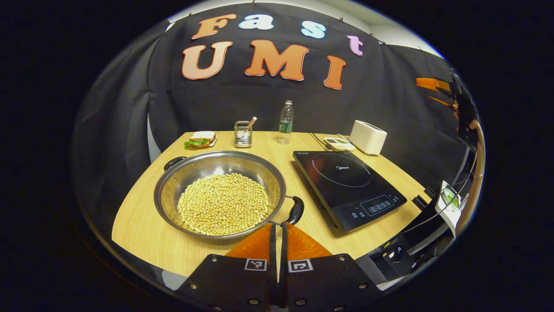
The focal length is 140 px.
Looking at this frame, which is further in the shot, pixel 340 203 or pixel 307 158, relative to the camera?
pixel 307 158

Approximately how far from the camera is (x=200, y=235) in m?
0.145

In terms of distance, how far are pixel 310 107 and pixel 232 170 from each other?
2.321 ft

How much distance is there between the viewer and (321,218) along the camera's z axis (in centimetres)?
28.3

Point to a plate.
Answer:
(214, 141)

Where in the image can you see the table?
(139, 225)

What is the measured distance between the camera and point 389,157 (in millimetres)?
1017

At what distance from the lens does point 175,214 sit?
0.203m

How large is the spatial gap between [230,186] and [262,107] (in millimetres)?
628

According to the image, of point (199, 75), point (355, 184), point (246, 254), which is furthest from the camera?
point (199, 75)

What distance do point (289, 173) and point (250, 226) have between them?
0.246 meters

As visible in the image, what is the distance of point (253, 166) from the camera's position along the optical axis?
1.158ft

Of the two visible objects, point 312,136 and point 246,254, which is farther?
point 312,136

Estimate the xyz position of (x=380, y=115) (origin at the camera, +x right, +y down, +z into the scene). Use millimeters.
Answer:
(935, -454, 934)

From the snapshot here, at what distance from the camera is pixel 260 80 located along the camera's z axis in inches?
26.53

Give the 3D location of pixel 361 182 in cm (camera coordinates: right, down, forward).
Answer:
(24.0, 7.6, 33.8)

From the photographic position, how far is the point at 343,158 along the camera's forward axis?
1.514ft

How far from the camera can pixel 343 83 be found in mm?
746

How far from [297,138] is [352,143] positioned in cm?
34.6
